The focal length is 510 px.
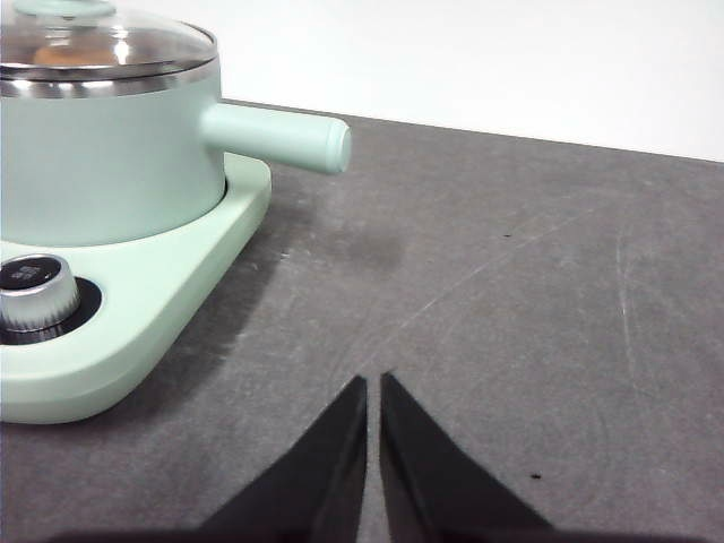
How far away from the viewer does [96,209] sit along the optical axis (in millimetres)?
269

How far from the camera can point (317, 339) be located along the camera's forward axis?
12.35 inches

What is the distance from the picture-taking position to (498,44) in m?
0.641

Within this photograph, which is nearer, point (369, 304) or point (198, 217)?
point (198, 217)

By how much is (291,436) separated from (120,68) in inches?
7.72

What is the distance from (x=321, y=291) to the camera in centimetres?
35.6

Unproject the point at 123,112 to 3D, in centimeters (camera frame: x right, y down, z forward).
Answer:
(-12.1, -7.7, 25.1)

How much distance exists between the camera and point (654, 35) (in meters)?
0.611

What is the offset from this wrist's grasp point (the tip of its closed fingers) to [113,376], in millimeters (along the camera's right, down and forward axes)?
(-111, 16, 96)

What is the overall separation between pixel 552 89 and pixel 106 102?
0.569m

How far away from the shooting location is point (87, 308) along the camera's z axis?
23.4 cm

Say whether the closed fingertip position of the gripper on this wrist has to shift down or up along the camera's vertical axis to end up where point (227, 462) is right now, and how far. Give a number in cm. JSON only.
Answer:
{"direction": "down", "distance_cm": 6.0}

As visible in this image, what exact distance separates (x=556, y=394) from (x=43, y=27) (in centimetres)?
34.0

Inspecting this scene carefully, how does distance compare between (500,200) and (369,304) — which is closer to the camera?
(369,304)

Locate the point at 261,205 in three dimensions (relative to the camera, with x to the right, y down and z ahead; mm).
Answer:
(-79, -47, 367)

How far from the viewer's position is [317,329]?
1.056 feet

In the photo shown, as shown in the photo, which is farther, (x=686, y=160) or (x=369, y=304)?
(x=686, y=160)

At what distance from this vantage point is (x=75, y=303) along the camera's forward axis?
0.230 m

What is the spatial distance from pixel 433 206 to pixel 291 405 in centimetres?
27.5

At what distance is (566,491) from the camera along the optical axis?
24.0 centimetres

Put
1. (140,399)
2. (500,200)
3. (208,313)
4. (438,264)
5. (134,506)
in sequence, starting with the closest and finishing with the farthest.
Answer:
(134,506) < (140,399) < (208,313) < (438,264) < (500,200)

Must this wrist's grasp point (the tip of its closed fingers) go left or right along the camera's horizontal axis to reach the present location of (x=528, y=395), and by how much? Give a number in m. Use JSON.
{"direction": "right", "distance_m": 0.089}

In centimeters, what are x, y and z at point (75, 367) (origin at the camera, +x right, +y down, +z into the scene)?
(-11.9, 3.9, 20.7)

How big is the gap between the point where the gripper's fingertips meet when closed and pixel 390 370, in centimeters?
17.7

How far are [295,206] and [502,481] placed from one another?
11.78 inches

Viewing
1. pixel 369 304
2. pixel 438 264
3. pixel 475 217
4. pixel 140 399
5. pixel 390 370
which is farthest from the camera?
pixel 475 217

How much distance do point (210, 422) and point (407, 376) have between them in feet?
0.359
